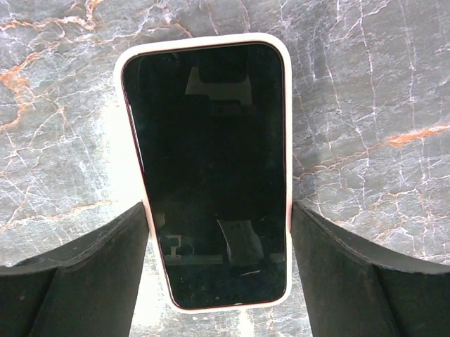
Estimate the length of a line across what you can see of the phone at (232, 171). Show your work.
Actual span ≈ 7.4 cm
Opposite edges: (141, 180), (291, 166)
Span in the image = sqrt((291 - 141)^2 + (180 - 166)^2) = 151 px
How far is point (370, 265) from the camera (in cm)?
6.7
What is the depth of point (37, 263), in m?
0.071
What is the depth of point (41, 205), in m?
0.150
